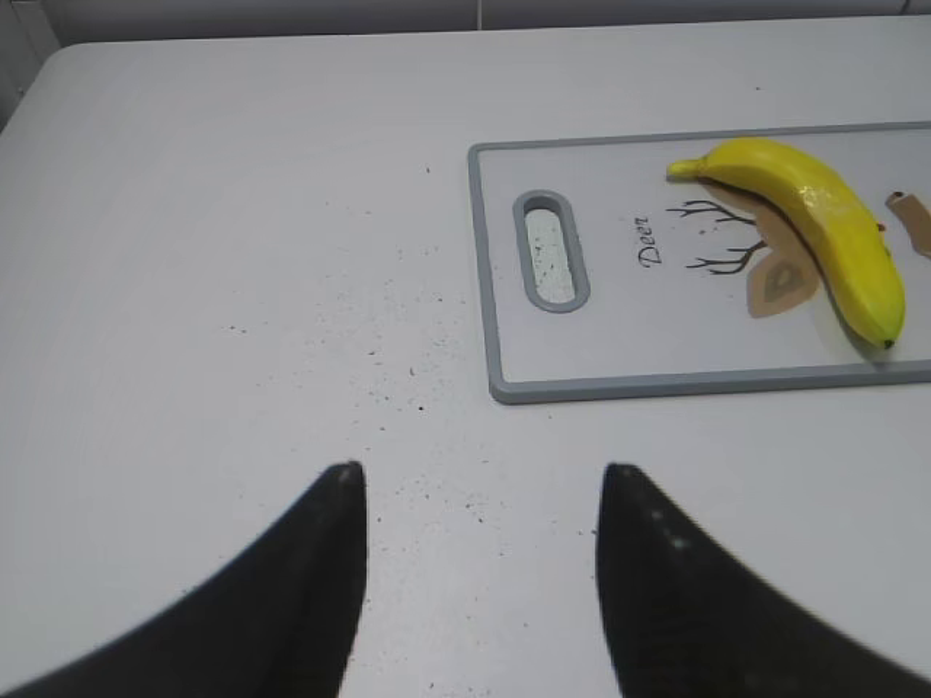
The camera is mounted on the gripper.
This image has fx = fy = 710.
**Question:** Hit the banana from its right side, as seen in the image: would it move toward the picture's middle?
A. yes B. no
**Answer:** A.

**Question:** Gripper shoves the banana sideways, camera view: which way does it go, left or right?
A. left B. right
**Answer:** B.

